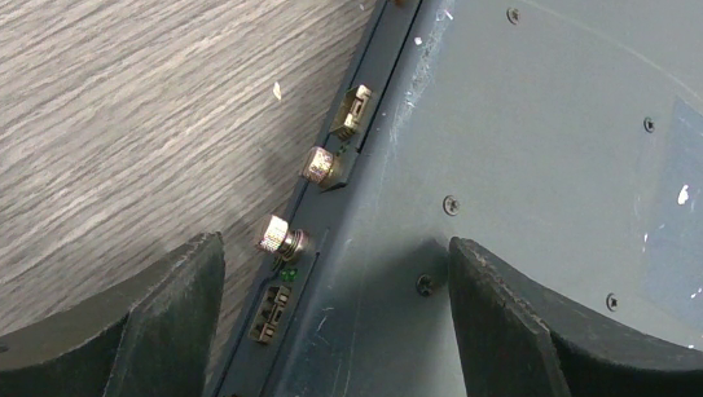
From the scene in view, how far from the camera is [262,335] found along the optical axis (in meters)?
0.14

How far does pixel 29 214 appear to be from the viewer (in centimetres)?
14.6

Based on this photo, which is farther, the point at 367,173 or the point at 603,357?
the point at 367,173

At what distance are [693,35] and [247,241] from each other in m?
0.19

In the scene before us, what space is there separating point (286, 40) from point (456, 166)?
0.238 ft

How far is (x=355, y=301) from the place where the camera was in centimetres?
14.2

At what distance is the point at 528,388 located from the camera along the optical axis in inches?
3.36

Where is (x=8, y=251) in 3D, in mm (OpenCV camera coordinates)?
(-89, 14, 143)

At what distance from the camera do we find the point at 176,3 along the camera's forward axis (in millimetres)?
171

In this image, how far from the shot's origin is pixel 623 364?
0.06 m

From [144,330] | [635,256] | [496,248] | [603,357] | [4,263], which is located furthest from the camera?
[635,256]

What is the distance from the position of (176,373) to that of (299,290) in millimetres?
42

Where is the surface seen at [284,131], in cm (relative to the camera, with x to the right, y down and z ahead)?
(-2.2, -2.2, 18.1)

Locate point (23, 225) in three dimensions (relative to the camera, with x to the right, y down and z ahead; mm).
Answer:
(-86, 7, 145)

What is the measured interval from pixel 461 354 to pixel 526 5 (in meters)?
0.12

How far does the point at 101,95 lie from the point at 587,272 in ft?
0.51

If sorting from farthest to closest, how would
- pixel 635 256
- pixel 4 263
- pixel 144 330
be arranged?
pixel 635 256 → pixel 4 263 → pixel 144 330

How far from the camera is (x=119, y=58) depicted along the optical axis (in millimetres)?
161

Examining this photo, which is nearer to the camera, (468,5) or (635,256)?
(468,5)

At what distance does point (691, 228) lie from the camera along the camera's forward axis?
0.672 feet

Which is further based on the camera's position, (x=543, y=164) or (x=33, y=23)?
(x=543, y=164)

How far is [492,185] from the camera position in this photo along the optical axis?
165 millimetres

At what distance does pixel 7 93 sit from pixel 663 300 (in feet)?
0.70
